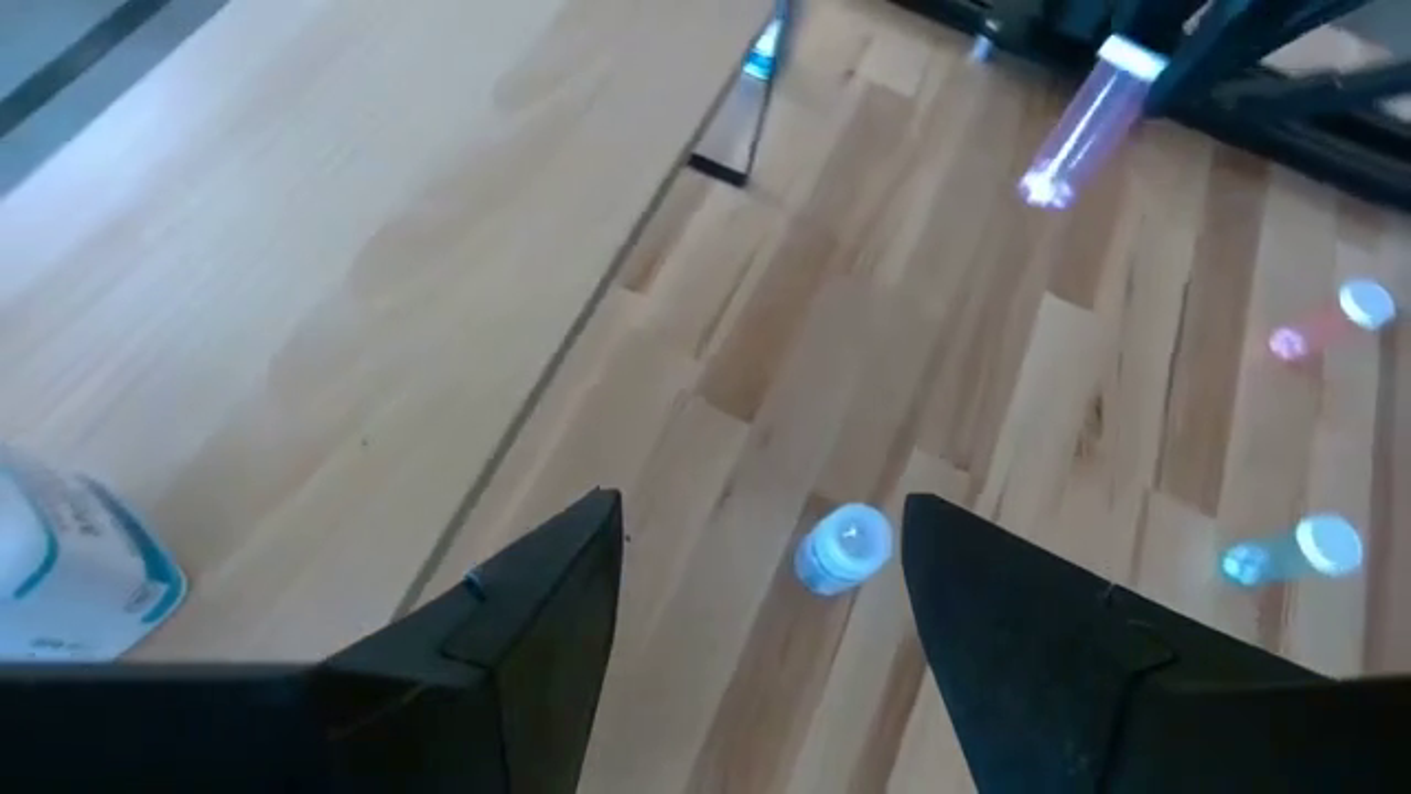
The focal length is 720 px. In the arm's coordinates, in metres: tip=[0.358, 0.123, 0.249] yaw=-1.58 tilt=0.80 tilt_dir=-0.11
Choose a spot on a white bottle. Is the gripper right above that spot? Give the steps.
White bottle: at (65, 581)
Going straight down, the gripper lands at: (680, 676)
Gap right in the picture ≈ -0.148 m
Gap up in the picture ≈ 0.002 m
Picture right, in the arm's axes = (cos(yaw), sin(yaw)) = (cos(-1.58), sin(-1.58)) = (-0.009, -1.000)
Picture up, in the arm's axes = (-sin(yaw), cos(yaw)) = (1.000, -0.009)
Move = gap right × picture right + gap up × picture up = -0.148 × (-0.009, -1.000) + 0.002 × (1.000, -0.009) = (0.003, 0.148) m
New position = tip + move = (0.358, 0.123) + (0.003, 0.148) = (0.361, 0.271) m
Length of the move = √(0.003² + 0.148²) = 0.148 m
Lined up (within 0.02 m)? 0.148 ≥ 0.02, so no
